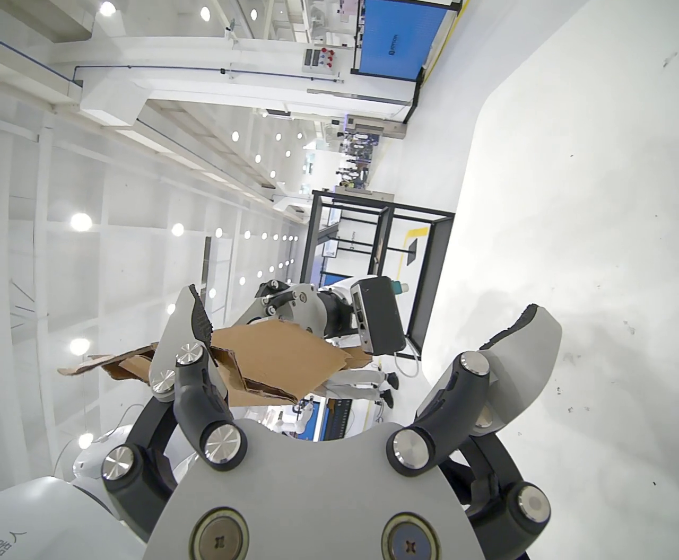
- What's the range from the camera to the spot at pixel x=165, y=187 (feet)? Tell me briefly.
- The depth is 12.5 ft.
- How much more remote from the camera is the spot at pixel x=37, y=335 than the spot at pixel x=546, y=464 (feet)? Tell me briefly.
- It's 7.4 ft farther away.
- Range to the spot at pixel x=227, y=66 (feet)? Tell me briefly.
- The camera is 10.2 ft from the spot at pixel x=227, y=66.
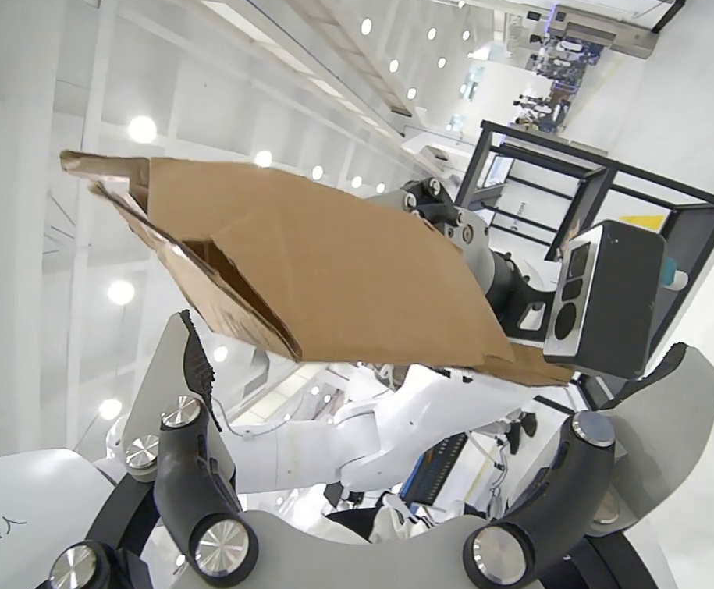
- What's the range from the camera to the spot at pixel x=87, y=491 (feet)? Tell me briefly.
- The depth is 1.0 ft.
- How much more remote from the camera is the spot at pixel x=346, y=201 than the spot at pixel x=634, y=491 (feet)? Tell me briefly.
- It's 0.3 ft farther away.
- Range to the spot at pixel x=246, y=521 (feet)? Tell me briefly.
- The camera is 0.2 ft from the spot at pixel x=246, y=521.
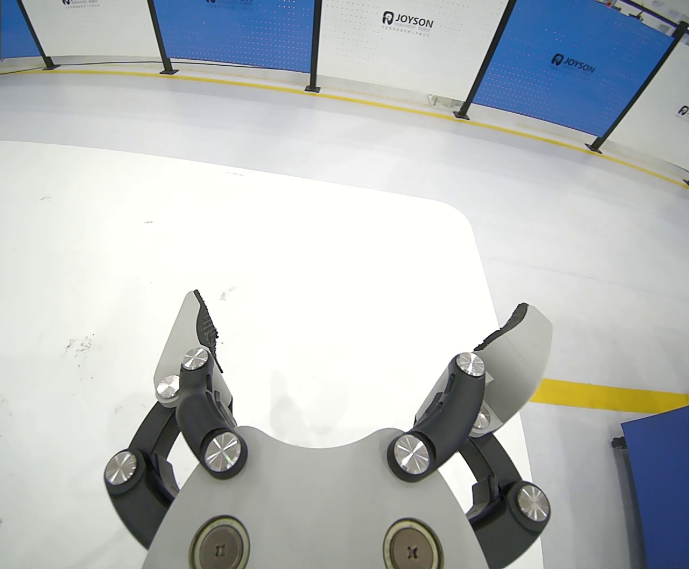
- What's the range from the camera to the spot at pixel x=152, y=478 (feet)? Tell me briefly.
- The depth is 0.2 ft.
- How much more remote from the camera is the spot at pixel x=82, y=103 than the spot at pixel x=112, y=168 (feet)? Tell me briefly.
- It's 4.9 ft farther away.
- Range to the spot at pixel x=447, y=139 (feet)? Tell me briefly.
- The camera is 6.6 ft from the spot at pixel x=447, y=139.
